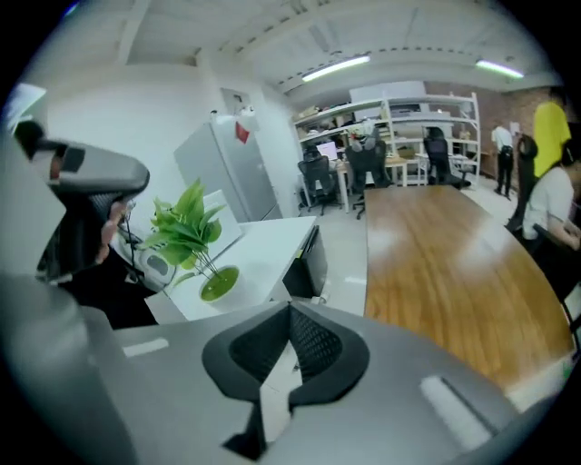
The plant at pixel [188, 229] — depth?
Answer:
approximately 0.226 metres
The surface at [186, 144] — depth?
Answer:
approximately 0.773 metres
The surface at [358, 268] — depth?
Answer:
approximately 1.249 metres
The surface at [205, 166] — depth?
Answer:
approximately 0.835 metres
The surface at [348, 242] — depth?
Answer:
approximately 1.619 metres
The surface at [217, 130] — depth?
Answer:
approximately 0.698 metres
